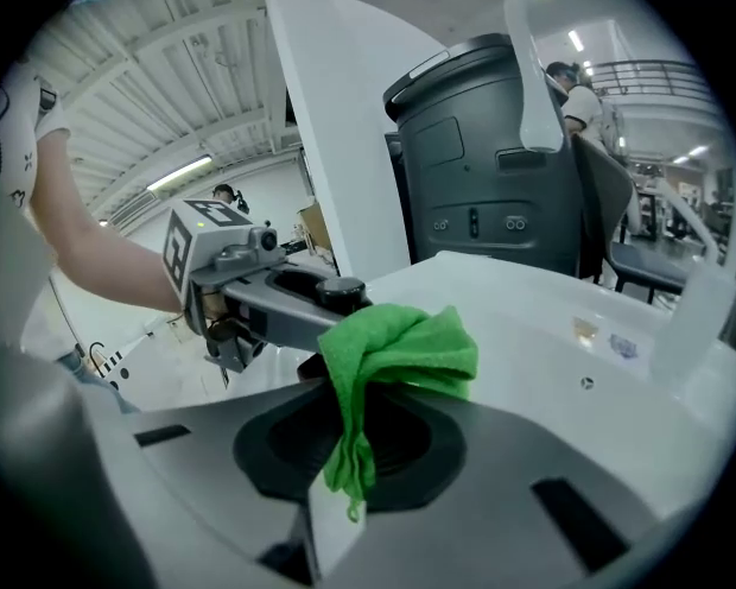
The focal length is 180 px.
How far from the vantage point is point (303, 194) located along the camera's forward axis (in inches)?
121.10

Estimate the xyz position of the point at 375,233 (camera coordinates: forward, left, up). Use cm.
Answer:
(59.3, -2.7, 20.9)

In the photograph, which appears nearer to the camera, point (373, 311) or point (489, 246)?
point (373, 311)

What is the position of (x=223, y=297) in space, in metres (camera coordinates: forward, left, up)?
(0.107, 0.103, -0.003)

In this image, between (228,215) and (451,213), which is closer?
(228,215)

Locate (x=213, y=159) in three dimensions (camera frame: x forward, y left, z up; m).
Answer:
(2.002, 2.663, 2.347)

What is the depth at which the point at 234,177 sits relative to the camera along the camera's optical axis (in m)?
2.51

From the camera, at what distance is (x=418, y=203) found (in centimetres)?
59.5

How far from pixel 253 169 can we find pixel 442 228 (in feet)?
12.52

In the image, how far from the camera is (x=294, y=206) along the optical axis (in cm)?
308.0

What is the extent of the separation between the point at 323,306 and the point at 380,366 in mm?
52

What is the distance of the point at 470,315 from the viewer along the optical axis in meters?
0.23

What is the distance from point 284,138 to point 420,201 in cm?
324.8

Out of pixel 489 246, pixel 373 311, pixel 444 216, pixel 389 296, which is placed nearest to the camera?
pixel 373 311

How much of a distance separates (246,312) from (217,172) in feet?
13.94

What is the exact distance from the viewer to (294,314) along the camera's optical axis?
3.95 inches

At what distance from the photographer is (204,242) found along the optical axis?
0.302ft

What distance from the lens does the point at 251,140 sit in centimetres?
202.2

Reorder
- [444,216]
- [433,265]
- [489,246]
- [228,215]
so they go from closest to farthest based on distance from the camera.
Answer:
1. [228,215]
2. [433,265]
3. [489,246]
4. [444,216]

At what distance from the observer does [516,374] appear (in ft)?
0.48

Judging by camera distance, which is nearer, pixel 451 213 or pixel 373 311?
pixel 373 311

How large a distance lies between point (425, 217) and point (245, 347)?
0.64 m

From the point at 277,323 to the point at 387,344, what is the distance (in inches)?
2.66
